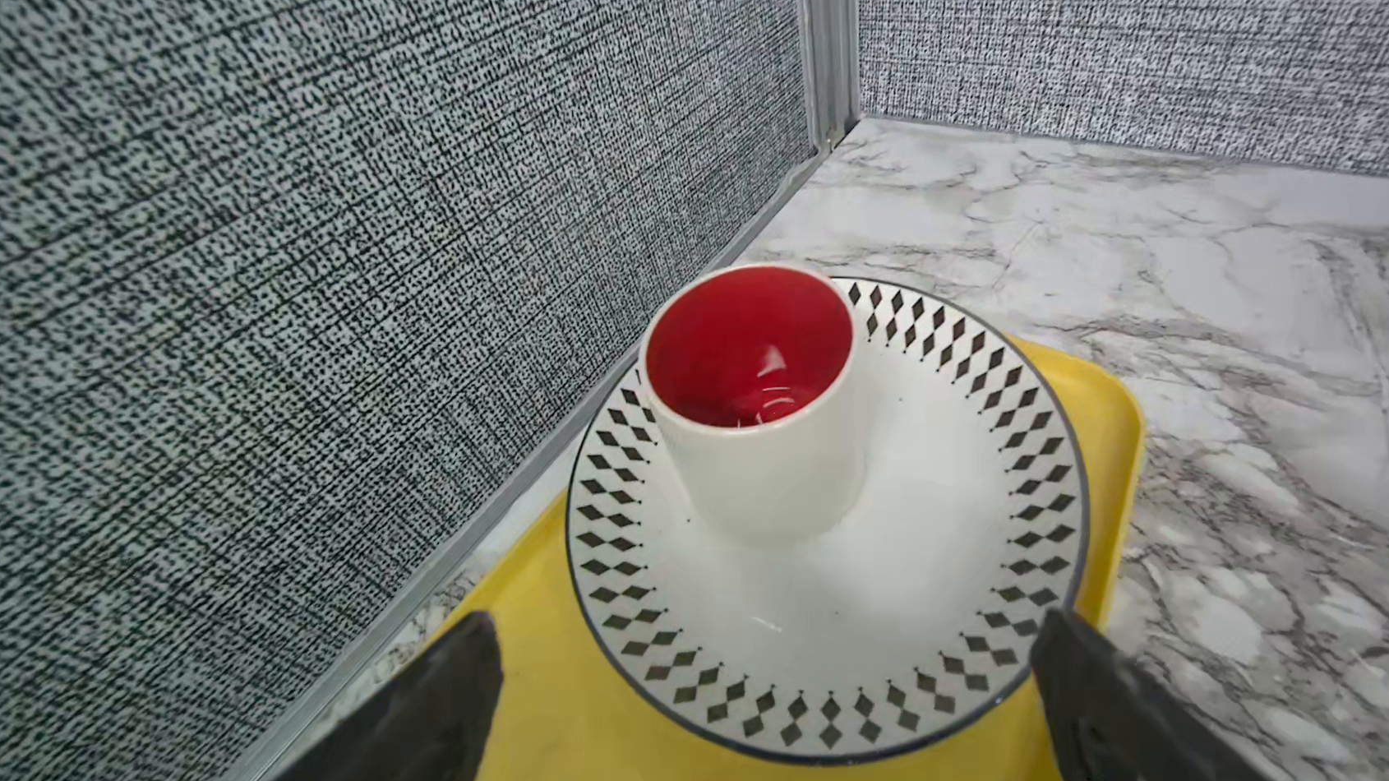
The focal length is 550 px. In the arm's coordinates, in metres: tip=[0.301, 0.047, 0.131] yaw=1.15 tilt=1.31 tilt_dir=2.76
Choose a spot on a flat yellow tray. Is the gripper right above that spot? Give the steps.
Flat yellow tray: at (568, 726)
Spot straight below the gripper: (797, 764)
Error right in the picture: about -0.085 m
Error up in the picture: about 0.019 m
Picture right, in the arm's axes = (cos(yaw), sin(yaw)) = (cos(1.15), sin(1.15)) = (0.408, 0.913)
Picture up, in the arm's axes = (-sin(yaw), cos(yaw)) = (-0.913, 0.408)
Move = error right * picture right + error up * picture up = -0.085 * (0.408, 0.913) + 0.019 * (-0.913, 0.408) = (-0.052, -0.070) m
Target = tip + move = (0.301, 0.047) + (-0.052, -0.070) = (0.249, -0.023) m
Length of the move = sqrt((-0.052)^2 + (-0.070)^2) = 0.087 m
Lined up (within 0.02 m)? 0.087 >= 0.02, so no
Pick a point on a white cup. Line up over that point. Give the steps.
White cup: at (764, 453)
Spot straight below the gripper: (797, 764)
Error right in the picture: about -0.004 m
Error up in the picture: about 0.068 m
Picture right, in the arm's axes = (cos(yaw), sin(yaw)) = (cos(1.15), sin(1.15)) = (0.408, 0.913)
Picture up, in the arm's axes = (-sin(yaw), cos(yaw)) = (-0.913, 0.408)
Move = error right * picture right + error up * picture up = -0.004 * (0.408, 0.913) + 0.068 * (-0.913, 0.408) = (-0.064, 0.024) m
Target = tip + move = (0.301, 0.047) + (-0.064, 0.024) = (0.237, 0.071) m
Length of the move = sqrt((-0.064)^2 + 0.024^2) = 0.068 m
Lined up to begin with (within 0.02 m)? 0.068 >= 0.02, so no
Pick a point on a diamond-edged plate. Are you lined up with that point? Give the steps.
Diamond-edged plate: at (934, 591)
Spot straight below the gripper: (797, 764)
Error right in the picture: about 0.052 m
Error up in the picture: about 0.053 m
Picture right, in the arm's axes = (cos(yaw), sin(yaw)) = (cos(1.15), sin(1.15)) = (0.408, 0.913)
Picture up, in the arm's axes = (-sin(yaw), cos(yaw)) = (-0.913, 0.408)
Move = error right * picture right + error up * picture up = 0.052 * (0.408, 0.913) + 0.053 * (-0.913, 0.408) = (-0.027, 0.069) m
Target = tip + move = (0.301, 0.047) + (-0.027, 0.069) = (0.274, 0.116) m
Length of the move = sqrt((-0.027)^2 + 0.069^2) = 0.074 m
Lined up (within 0.02 m)? 0.074 >= 0.02, so no
